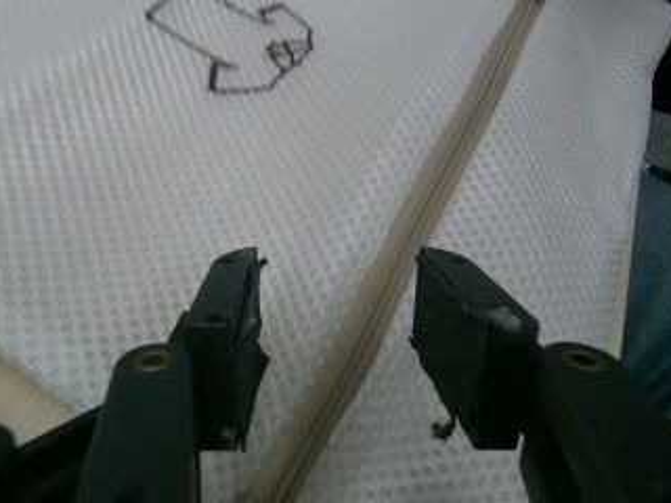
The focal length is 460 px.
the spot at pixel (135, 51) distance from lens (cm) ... 17.1
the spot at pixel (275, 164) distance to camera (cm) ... 16.4
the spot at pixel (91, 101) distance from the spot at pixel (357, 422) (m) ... 0.140
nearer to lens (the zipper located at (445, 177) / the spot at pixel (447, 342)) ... spot at pixel (447, 342)
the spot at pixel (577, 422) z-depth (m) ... 0.060
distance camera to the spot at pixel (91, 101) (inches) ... 6.1
